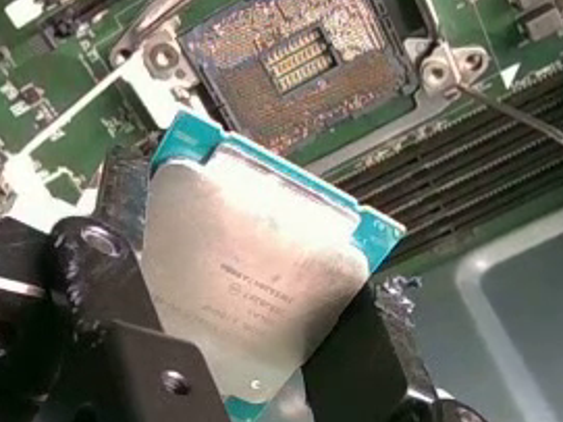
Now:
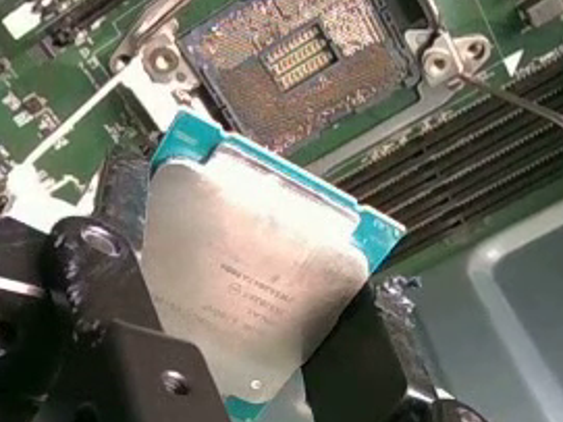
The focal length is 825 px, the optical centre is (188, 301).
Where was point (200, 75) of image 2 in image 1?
[199, 73]
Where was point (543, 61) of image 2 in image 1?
[539, 75]
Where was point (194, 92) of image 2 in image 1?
[193, 90]
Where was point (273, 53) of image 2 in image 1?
[273, 54]
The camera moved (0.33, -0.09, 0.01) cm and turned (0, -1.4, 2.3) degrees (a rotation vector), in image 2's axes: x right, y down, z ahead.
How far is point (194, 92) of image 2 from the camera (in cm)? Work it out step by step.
Match in image 1: (193, 90)
Lens distortion: small
Without the rotation = (193, 90) rotated by (0, 1.4, -2.3) degrees = (205, 89)
Shift in x = 205 - 194 = 11 px
Pixels from centre = 205 - 188 = 17 px
Depth = (focal length * move right - pixels from centre * move ahead) / shift = (825 * 0.33 - 17 * 0.01) / 11 = (272.25 - 0.17) / 11 = 272.08 / 11 = 24.7 cm
